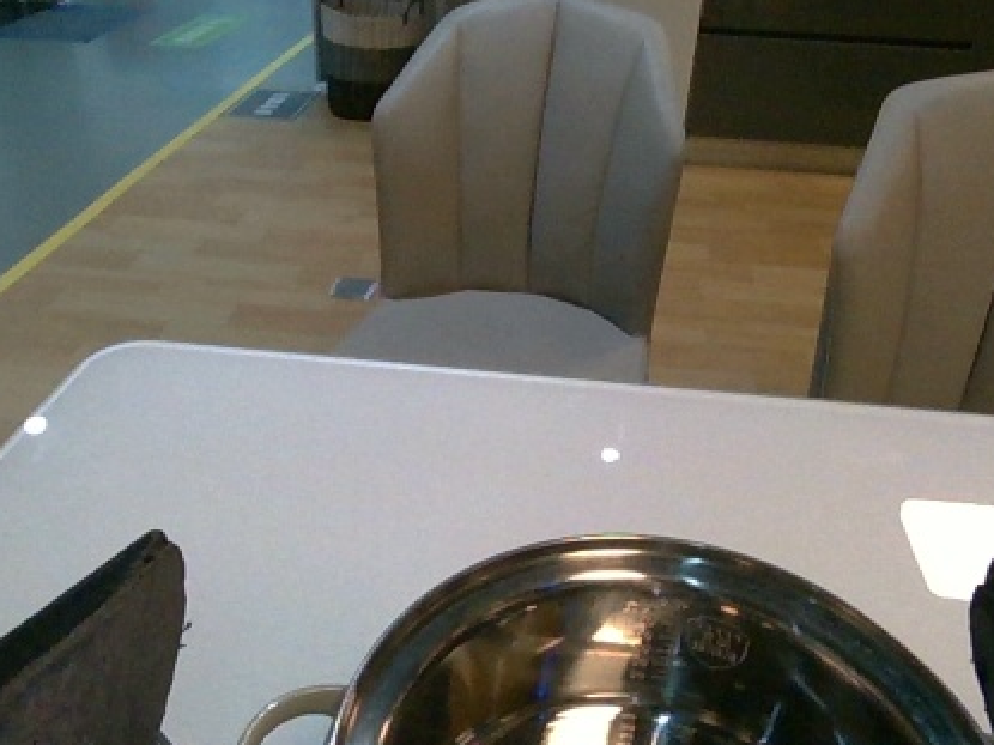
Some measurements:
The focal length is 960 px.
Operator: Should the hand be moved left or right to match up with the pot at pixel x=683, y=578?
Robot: right
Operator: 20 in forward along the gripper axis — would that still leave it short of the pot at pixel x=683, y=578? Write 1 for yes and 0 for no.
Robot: 0
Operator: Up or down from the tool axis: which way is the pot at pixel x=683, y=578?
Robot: down
